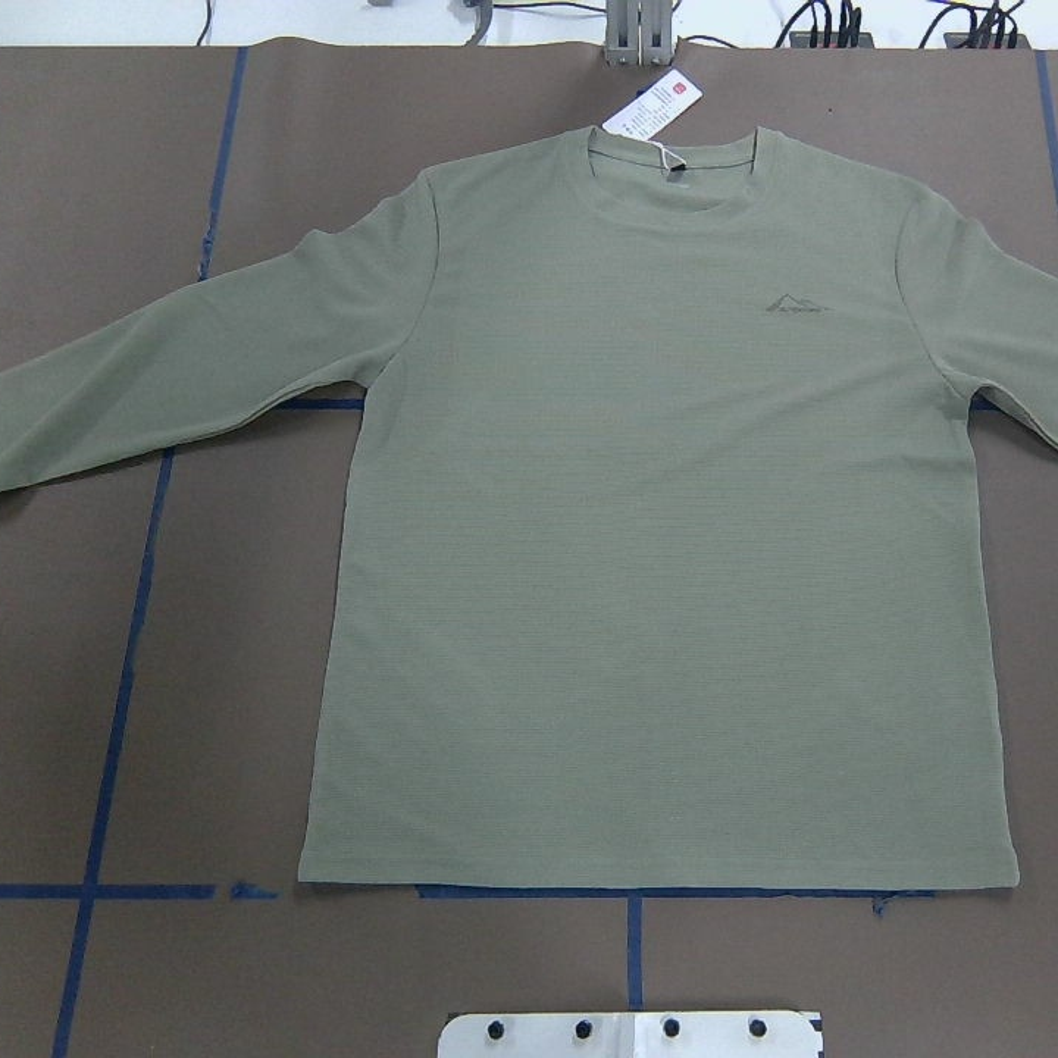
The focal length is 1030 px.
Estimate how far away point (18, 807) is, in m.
0.77
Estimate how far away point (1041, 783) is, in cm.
78.9
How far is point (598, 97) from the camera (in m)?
1.02
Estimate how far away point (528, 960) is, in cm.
73.7
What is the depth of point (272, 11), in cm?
119.6
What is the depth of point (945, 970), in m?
0.74
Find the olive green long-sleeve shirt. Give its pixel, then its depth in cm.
(659, 560), 85.0 cm
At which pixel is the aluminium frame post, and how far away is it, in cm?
(638, 31), 99.0 cm
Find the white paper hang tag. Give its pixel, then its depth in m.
(664, 99), 1.019 m
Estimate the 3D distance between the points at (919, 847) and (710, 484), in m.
0.33
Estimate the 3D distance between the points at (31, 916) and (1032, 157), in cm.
106.7
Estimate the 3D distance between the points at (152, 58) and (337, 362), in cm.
42.3
